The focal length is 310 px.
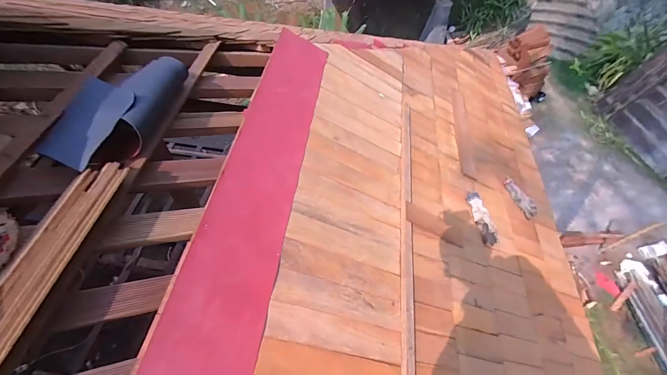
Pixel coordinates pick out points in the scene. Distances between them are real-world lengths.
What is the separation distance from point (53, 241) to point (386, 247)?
783mm

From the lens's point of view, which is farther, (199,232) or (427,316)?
(427,316)

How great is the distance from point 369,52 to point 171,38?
0.803m

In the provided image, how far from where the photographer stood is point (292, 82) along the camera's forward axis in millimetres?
1086

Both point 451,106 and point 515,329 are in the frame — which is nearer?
point 515,329

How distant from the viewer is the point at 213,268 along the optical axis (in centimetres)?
68.2

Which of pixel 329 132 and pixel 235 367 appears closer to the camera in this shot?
pixel 235 367

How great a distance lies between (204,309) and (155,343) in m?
0.098

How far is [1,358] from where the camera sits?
442 mm

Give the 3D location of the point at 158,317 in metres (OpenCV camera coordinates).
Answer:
(-0.338, 0.252, 0.591)

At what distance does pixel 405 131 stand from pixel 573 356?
104.0 centimetres

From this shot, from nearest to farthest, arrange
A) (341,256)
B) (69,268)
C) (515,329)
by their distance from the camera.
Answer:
(69,268) → (341,256) → (515,329)

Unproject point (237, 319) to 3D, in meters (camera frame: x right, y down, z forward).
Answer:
(-0.205, 0.283, 0.654)

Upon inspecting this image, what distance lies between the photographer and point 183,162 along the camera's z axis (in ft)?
2.677

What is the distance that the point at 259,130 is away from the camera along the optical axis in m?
0.925

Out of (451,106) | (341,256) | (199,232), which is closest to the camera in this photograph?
(199,232)

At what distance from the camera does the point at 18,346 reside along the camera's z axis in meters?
0.469

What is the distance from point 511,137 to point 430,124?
0.609 meters

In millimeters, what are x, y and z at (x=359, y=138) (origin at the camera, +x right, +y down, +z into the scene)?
(97, -180, 1132)

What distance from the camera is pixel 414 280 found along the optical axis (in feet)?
3.082

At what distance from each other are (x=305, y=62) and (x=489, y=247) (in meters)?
1.008

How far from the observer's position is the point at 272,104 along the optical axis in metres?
0.995

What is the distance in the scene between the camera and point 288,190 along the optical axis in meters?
0.905
